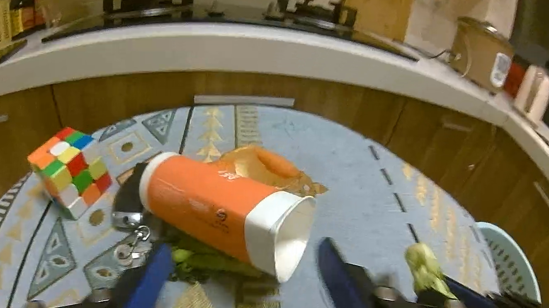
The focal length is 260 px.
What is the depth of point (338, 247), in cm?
19.8
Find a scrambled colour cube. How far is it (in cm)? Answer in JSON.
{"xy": [69, 164], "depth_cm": 17.1}
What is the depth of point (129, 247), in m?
0.180
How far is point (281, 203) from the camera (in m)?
0.139
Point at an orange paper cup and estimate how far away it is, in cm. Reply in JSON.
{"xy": [260, 223], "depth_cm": 13.4}
